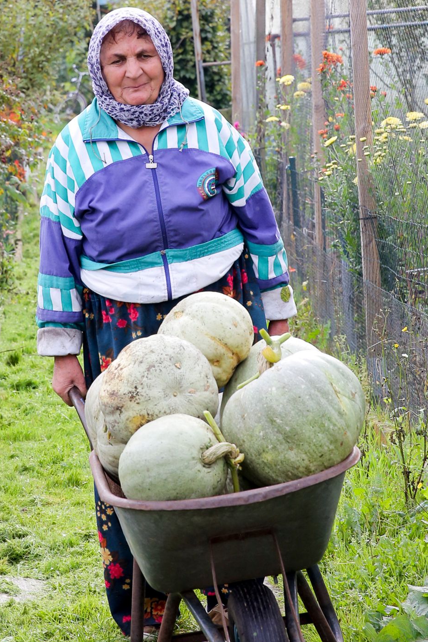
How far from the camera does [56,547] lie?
4.23m

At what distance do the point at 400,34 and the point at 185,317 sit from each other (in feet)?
12.8

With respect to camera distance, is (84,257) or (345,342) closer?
(84,257)

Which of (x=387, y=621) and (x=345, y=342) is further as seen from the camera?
(x=345, y=342)

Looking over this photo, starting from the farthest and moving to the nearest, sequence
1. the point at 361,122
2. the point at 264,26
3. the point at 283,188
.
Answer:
1. the point at 264,26
2. the point at 283,188
3. the point at 361,122

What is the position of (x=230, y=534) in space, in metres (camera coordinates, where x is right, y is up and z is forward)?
(0.04, -0.49, 2.35)

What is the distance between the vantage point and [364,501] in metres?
3.94

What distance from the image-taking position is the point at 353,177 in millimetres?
5514

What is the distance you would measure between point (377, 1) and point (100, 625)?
4.18 meters

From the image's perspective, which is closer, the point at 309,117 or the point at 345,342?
the point at 345,342

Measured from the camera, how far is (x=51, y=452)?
17.2ft

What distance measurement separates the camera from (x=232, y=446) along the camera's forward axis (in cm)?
230

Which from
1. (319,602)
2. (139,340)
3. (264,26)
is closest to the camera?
(139,340)

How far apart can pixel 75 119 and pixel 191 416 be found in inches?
48.4

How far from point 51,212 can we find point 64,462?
2233mm

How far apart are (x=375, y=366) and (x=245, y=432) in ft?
9.03

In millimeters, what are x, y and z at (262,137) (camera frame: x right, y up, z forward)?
(444, 1693, 9320)

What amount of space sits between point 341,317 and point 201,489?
11.4 ft

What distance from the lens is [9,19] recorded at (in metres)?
12.0

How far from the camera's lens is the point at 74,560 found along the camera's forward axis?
405 centimetres

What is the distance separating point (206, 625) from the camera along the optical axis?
101 inches

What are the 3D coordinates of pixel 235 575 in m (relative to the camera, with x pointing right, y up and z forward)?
(0.05, -0.62, 2.50)

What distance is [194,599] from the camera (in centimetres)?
264
